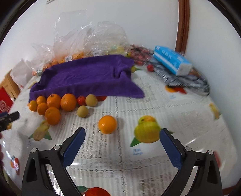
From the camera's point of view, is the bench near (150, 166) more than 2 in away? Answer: Yes.
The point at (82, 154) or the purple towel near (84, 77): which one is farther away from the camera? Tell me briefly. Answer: The purple towel near (84, 77) is the more distant one.
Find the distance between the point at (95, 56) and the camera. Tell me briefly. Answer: It's roughly 13.6 in from the lens.
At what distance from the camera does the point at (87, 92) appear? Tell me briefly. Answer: About 8.5 in.
